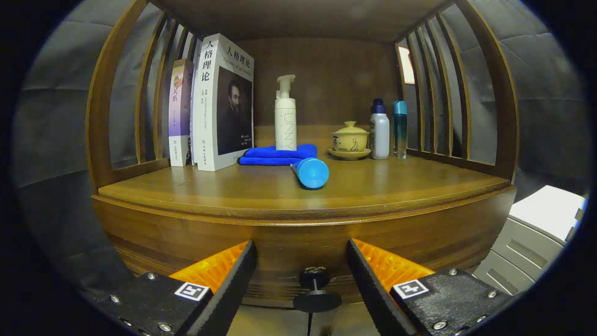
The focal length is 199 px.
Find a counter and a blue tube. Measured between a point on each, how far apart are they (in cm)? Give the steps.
Counter: pixel (294, 191), depth ≈ 19.4 cm
Blue tube: pixel (310, 171), depth ≈ 19.7 cm
Offset in the image plane ≈ 2.7 cm
Depth offset = 19.7 - 19.4 = 0.3 cm
Straight-line distance = √(offset in the image plane² + depth offset²) = √(2.7² + 0.3²) = 2.7 cm
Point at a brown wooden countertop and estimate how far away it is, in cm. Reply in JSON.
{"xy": [390, 184], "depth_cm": 20.2}
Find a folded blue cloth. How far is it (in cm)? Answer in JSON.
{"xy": [275, 156], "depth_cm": 34.5}
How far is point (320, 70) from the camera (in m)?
0.462
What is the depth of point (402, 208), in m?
0.145
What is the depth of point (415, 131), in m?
0.420
